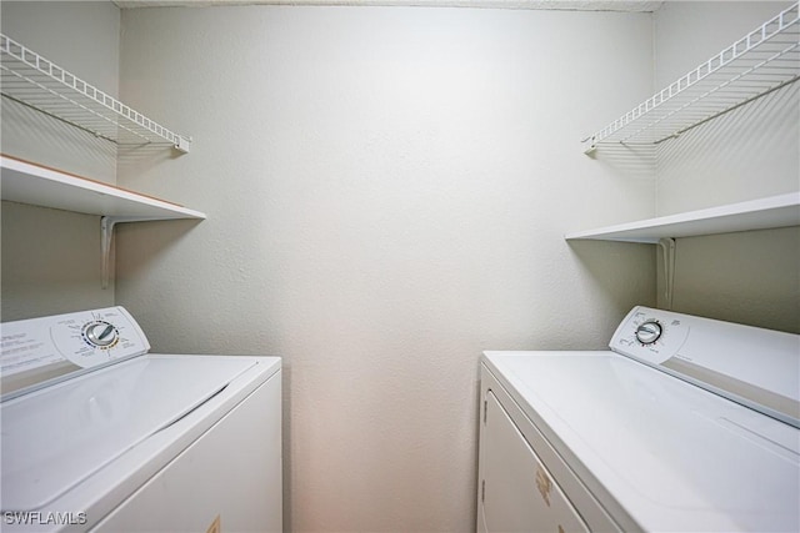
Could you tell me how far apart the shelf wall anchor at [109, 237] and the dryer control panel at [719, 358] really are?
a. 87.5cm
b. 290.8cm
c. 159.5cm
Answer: c.
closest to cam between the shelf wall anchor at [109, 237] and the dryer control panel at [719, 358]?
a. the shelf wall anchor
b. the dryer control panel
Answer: b.
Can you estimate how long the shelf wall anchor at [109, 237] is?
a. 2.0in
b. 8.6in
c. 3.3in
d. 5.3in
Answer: b.
